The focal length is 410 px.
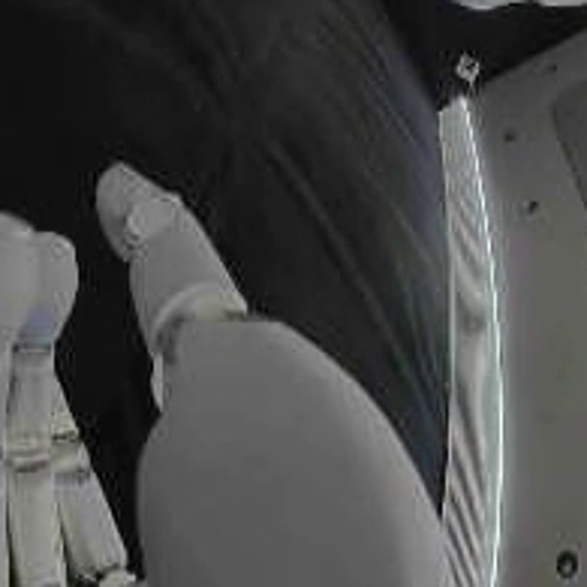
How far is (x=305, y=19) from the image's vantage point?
61.63 inches

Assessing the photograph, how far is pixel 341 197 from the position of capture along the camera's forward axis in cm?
139.2

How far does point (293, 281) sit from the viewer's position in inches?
41.11

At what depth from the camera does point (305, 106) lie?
133.8 centimetres

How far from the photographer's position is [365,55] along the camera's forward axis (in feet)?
6.82

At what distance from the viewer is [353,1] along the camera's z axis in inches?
87.97
